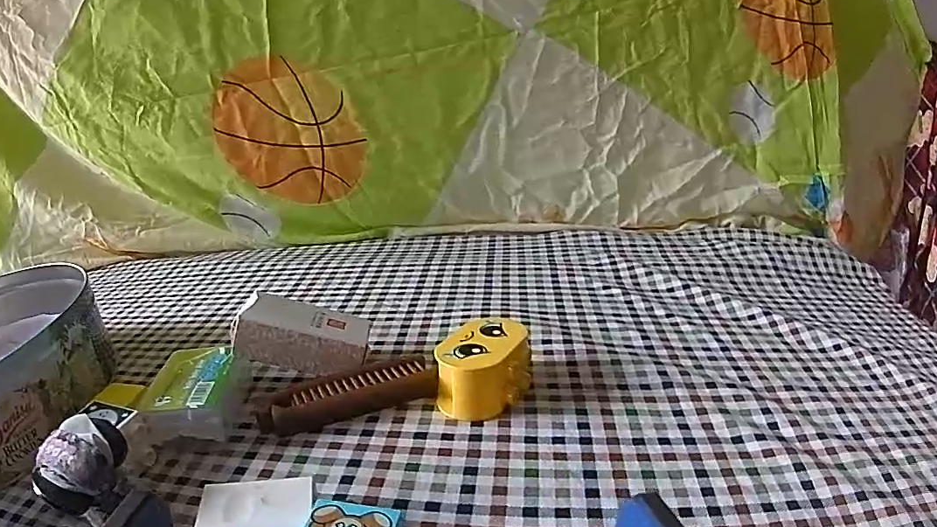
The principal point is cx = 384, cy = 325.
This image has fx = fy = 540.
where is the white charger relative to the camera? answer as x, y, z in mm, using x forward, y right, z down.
(188, -52, 68)
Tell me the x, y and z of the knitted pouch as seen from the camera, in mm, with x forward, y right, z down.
(187, -128, 49)
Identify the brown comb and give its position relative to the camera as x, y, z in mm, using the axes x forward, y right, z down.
(277, -25, 29)
